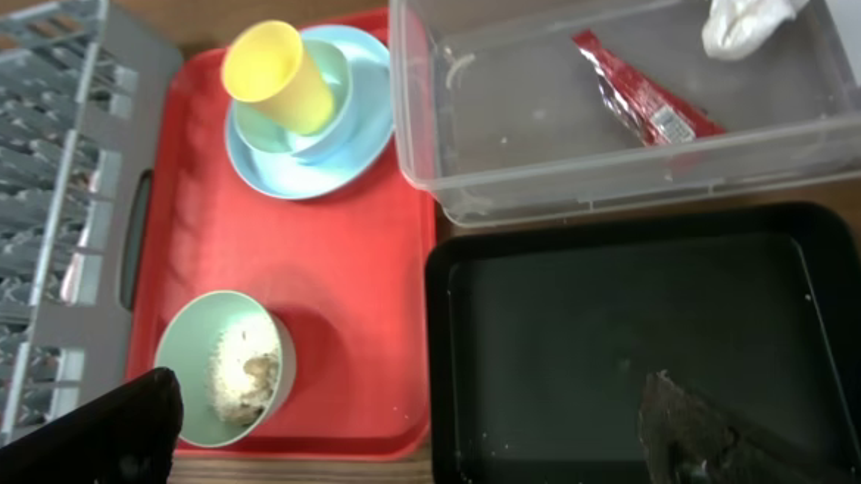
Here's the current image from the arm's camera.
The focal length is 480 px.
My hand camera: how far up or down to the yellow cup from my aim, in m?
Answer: 0.013 m up
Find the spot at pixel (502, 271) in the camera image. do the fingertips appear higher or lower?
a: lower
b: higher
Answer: a
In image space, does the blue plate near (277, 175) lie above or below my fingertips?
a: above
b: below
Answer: a
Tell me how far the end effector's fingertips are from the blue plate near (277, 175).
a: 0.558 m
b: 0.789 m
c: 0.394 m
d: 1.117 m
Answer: c
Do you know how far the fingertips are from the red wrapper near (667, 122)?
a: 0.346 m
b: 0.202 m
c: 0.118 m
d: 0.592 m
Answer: a
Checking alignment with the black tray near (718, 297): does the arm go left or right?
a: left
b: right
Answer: b
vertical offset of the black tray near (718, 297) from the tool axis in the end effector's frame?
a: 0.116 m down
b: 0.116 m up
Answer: a
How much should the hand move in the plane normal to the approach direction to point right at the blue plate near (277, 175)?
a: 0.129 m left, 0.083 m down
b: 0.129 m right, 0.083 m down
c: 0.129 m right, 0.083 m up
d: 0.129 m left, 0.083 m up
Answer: a
